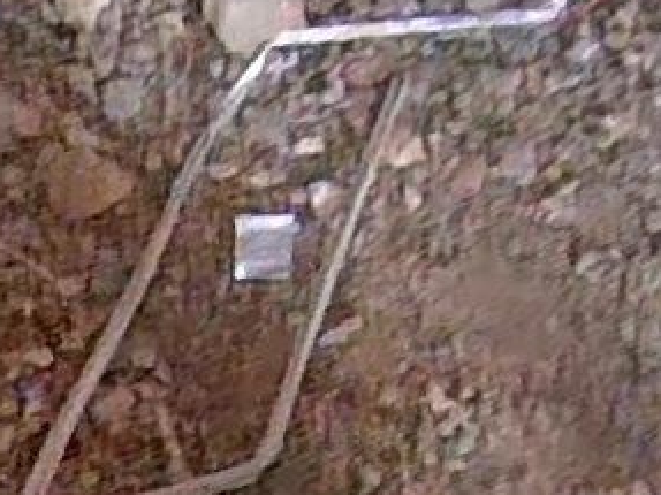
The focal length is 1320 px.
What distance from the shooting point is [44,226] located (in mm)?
842

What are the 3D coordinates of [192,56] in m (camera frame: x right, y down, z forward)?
(-0.097, -0.134, 0.921)

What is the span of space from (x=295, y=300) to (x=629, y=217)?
0.228 metres

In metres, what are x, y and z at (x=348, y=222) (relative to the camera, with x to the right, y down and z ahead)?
(0.012, -0.016, 0.850)

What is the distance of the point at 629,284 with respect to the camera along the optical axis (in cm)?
84.3

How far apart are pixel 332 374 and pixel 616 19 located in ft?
1.155

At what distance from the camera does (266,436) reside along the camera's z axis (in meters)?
0.770

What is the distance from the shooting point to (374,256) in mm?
842

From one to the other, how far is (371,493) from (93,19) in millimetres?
393

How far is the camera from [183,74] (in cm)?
91.4

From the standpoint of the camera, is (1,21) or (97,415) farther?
(1,21)

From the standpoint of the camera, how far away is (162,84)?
909 millimetres

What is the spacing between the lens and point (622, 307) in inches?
32.64

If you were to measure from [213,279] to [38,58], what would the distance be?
8.24 inches

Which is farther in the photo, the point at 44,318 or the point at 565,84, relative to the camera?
the point at 565,84

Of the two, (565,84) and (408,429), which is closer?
(408,429)

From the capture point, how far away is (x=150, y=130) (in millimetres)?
889

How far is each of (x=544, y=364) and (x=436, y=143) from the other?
0.559 ft

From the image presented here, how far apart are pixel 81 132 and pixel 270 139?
0.127 m

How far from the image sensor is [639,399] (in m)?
0.793

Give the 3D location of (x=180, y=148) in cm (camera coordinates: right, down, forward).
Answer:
(-10.0, -6.6, 88.4)
